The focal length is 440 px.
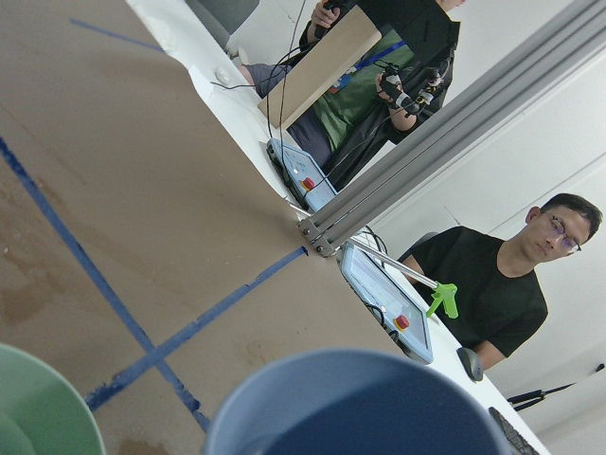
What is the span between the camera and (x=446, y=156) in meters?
0.58

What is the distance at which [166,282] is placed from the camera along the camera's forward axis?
0.38 metres

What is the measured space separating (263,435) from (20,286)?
182 mm

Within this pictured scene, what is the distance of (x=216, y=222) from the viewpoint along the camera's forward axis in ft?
1.65

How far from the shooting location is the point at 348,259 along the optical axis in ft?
3.26

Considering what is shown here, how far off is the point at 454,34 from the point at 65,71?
1.00 metres

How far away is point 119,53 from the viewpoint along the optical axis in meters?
0.59

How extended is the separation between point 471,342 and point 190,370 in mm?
1391

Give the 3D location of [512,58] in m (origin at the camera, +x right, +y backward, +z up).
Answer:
(0.256, -0.537, 0.206)

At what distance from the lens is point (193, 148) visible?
0.58 metres

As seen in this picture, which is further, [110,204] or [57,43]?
[57,43]

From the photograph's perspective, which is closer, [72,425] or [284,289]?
[72,425]

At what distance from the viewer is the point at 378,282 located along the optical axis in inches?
41.22

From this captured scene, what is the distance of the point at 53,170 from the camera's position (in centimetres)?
35.7

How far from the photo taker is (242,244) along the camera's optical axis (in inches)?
20.33

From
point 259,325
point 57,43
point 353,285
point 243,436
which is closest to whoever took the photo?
point 243,436

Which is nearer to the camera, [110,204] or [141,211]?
[110,204]

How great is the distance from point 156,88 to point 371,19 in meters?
0.80

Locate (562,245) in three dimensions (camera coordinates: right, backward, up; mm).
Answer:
(844, -1427, -62)

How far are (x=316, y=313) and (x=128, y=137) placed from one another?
0.30m

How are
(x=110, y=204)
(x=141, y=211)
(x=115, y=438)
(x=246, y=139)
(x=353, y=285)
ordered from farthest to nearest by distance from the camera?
(x=246, y=139)
(x=353, y=285)
(x=141, y=211)
(x=110, y=204)
(x=115, y=438)

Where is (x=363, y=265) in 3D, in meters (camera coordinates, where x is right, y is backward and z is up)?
(0.140, -1.042, -0.095)

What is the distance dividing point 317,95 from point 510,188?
155.3 centimetres
